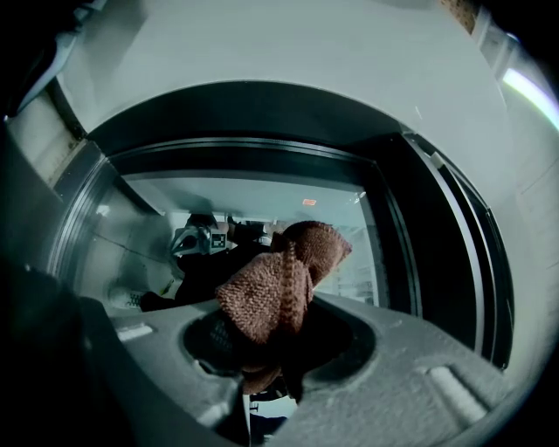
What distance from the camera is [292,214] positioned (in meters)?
0.54

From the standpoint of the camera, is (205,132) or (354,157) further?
(354,157)

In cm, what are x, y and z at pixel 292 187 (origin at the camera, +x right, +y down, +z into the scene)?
(3.1, -10.2, 36.2)

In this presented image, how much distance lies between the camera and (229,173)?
31.5 centimetres

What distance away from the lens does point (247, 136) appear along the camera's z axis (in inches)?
8.88

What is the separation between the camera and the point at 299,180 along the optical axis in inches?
13.15

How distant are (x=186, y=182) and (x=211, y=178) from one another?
0.10 meters

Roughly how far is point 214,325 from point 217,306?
0.01 meters

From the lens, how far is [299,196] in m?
0.41

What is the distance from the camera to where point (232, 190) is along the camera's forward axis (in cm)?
38.9

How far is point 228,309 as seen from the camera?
0.07m

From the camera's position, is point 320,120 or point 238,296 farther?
point 320,120

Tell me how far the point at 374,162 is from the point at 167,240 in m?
1.13

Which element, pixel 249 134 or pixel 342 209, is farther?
pixel 342 209

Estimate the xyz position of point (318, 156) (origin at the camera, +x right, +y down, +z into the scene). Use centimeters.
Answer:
(8.0, -14.4, 26.0)

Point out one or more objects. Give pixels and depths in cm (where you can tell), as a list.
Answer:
- brown knitted cloth (279, 280): 7.1 cm
- glass (263, 202)

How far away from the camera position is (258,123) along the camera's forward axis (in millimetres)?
204

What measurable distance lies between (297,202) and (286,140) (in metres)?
0.23
